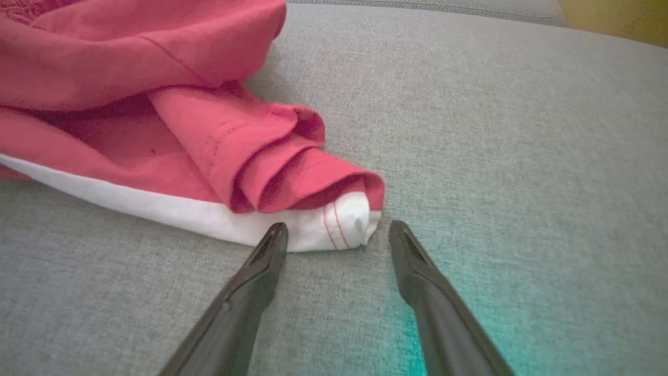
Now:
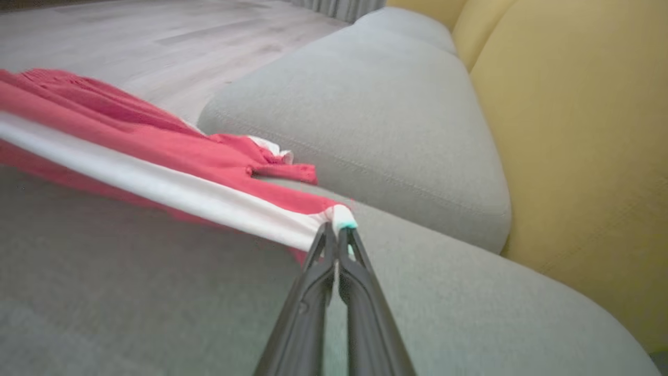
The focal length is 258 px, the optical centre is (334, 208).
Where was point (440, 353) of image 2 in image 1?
[543, 48]
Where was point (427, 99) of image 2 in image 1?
out of view
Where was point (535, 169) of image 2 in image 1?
out of view
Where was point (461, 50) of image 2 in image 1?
out of view
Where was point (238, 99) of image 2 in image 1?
out of view
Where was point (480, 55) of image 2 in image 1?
out of view
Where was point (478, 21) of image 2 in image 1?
out of view
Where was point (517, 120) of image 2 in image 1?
out of view
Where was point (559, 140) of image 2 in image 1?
out of view
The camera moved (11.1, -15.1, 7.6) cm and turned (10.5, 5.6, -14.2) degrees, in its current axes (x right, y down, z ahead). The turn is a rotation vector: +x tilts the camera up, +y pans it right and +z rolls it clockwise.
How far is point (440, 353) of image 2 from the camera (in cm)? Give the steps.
In image 1: (543, 48)
Lens distortion: too large to triangulate
Depth by eye ≈ 17.6 cm
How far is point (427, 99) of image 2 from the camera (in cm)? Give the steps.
In image 1: out of view, so can't triangulate
Depth by eye ≈ 56.2 cm
